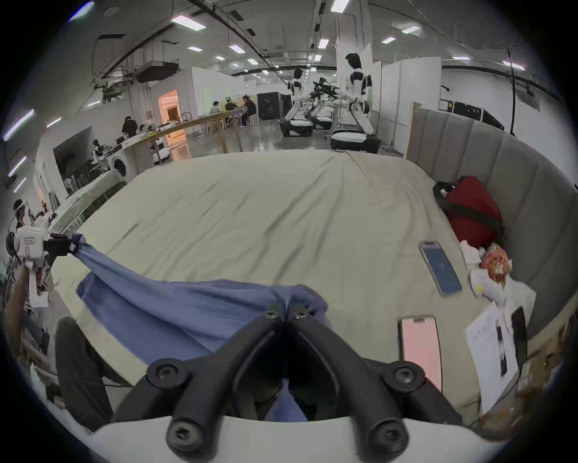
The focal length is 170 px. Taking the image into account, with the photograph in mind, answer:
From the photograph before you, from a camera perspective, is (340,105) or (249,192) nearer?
(249,192)

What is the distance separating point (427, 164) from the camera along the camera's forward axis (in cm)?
62.4

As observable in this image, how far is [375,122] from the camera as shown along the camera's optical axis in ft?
9.754

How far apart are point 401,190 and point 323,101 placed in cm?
440.0

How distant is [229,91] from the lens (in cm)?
538.5

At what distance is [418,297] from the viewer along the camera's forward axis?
236 millimetres

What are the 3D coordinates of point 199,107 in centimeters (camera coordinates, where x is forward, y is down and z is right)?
(482.3, -474.4, -342.7)

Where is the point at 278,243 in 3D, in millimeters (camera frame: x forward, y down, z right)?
(357, 24, -23)

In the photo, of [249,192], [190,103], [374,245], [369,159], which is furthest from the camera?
[190,103]

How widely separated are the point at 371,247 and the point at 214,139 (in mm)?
5403

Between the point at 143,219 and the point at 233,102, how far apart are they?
6815 mm

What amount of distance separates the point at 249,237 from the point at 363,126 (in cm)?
238.9

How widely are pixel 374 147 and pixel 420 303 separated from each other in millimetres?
2339

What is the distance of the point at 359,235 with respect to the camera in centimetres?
36.5

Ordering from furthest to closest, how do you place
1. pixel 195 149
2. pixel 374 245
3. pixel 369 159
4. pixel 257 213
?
pixel 195 149 > pixel 369 159 > pixel 257 213 > pixel 374 245

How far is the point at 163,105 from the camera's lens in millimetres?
4549

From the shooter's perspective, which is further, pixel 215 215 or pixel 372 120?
pixel 372 120

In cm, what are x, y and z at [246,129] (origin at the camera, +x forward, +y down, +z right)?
(497.7, -343.8, -144.1)

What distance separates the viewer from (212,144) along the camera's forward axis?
149.96 inches

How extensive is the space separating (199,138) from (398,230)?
6519 mm

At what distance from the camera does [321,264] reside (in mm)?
312

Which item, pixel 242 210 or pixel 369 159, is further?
pixel 369 159

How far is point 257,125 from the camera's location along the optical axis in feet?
17.276
